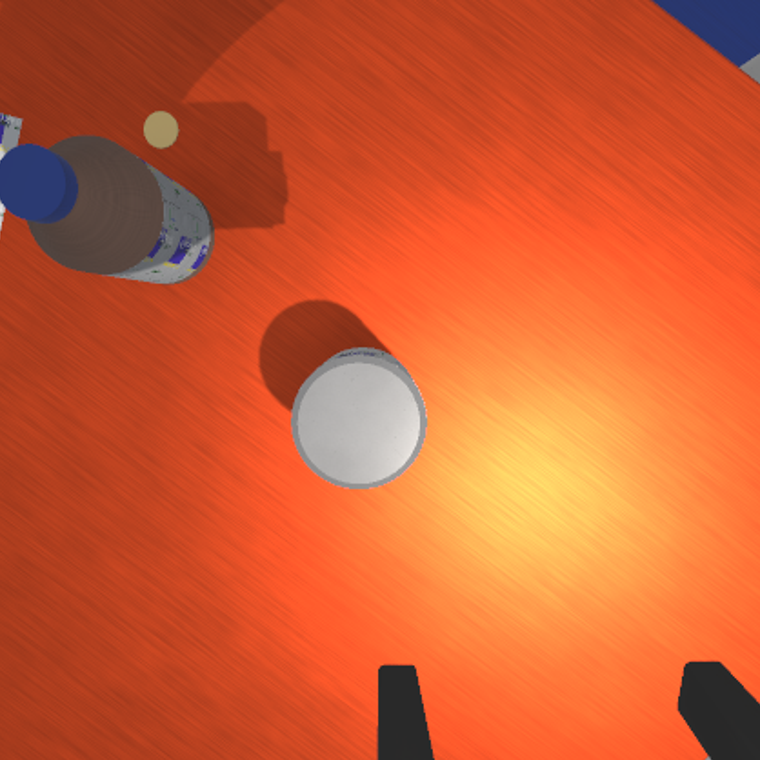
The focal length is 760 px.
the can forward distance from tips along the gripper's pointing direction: 28cm
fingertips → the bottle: 29cm
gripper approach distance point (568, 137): 41cm
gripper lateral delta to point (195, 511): left 12cm
